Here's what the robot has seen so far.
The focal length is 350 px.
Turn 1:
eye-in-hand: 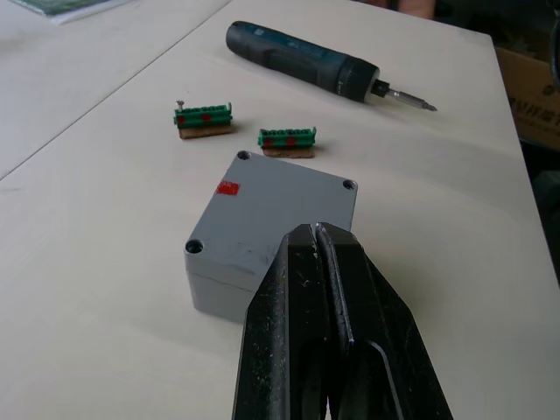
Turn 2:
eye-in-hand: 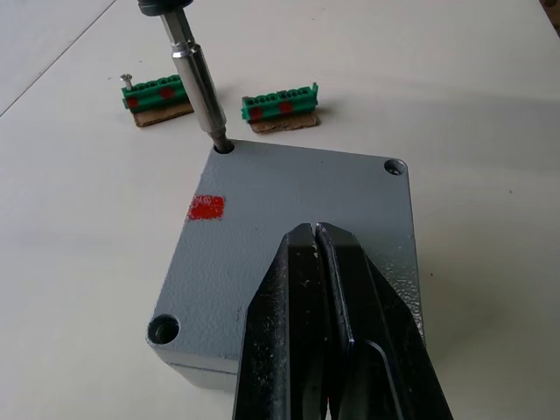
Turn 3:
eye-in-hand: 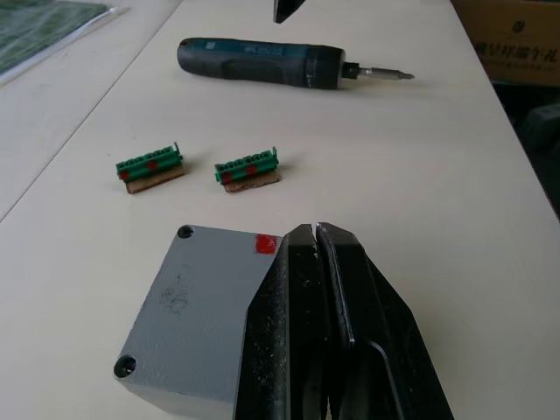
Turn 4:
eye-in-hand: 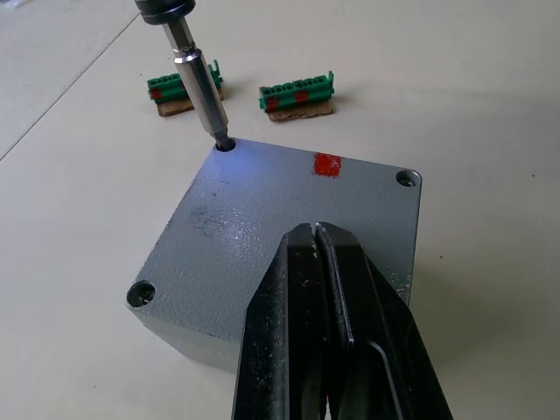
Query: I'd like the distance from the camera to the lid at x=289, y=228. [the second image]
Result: 10.4 cm.
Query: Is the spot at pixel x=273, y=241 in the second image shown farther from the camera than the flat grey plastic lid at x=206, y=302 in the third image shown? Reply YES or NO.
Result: NO.
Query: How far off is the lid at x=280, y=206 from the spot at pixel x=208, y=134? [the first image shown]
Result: 13.7 cm.
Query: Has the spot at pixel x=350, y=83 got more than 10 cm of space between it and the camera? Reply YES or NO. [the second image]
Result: YES.
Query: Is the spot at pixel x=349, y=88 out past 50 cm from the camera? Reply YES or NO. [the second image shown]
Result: NO.
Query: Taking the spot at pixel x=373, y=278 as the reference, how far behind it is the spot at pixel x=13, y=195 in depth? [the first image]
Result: 14.5 cm.
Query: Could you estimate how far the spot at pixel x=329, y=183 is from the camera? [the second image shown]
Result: 11.5 cm.
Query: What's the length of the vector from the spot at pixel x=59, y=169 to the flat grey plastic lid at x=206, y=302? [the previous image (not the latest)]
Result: 20.3 cm.
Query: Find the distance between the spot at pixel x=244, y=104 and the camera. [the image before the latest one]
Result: 31.7 cm.
